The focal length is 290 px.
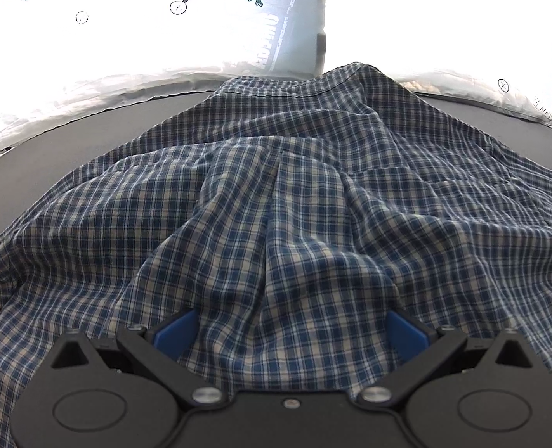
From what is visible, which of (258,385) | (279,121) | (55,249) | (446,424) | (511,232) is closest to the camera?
(446,424)

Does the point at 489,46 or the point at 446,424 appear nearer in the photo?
the point at 446,424

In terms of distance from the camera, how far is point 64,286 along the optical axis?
166mm

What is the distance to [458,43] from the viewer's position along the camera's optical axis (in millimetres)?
338

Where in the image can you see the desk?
(55, 157)

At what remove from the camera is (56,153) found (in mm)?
331

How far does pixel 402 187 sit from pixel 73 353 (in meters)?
0.220

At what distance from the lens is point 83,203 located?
0.190 metres

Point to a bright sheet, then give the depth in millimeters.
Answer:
(132, 49), 385 millimeters

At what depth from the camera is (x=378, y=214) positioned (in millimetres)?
174

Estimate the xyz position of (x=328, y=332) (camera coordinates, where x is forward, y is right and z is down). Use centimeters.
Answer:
(13.8, 2.6, 5.5)

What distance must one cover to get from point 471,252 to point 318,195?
0.107 m

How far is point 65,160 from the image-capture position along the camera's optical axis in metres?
0.307

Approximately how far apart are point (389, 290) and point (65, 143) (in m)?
0.475

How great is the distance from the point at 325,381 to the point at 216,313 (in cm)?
6.6

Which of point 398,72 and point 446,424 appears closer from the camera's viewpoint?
point 446,424

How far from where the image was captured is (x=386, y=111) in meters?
0.277

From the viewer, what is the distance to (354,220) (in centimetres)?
18.5

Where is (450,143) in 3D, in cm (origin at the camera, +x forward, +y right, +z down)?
(25.7, 18.1, -8.8)
